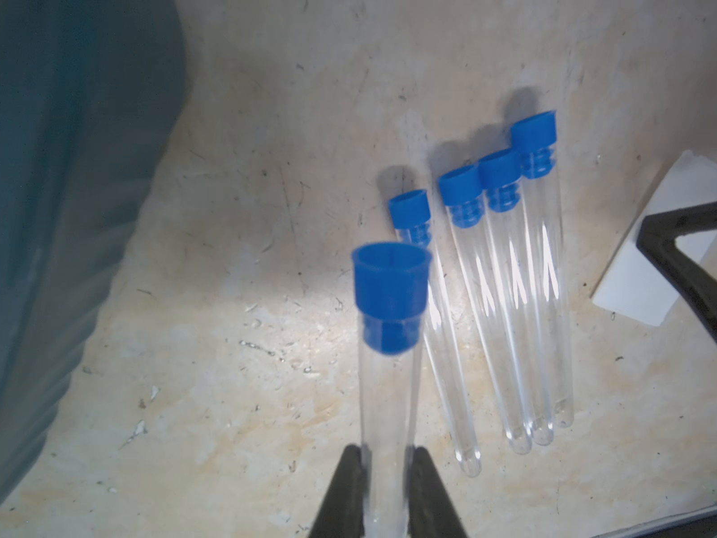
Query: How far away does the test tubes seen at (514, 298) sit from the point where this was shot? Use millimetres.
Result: About 143 millimetres
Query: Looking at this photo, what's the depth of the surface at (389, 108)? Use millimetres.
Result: About 113 millimetres
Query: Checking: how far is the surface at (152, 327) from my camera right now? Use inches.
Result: About 5.1 inches
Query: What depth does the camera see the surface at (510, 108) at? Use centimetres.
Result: About 11.7 centimetres
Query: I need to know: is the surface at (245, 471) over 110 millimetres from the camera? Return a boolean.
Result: True
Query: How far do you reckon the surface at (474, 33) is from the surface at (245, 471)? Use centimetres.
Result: About 21.1 centimetres
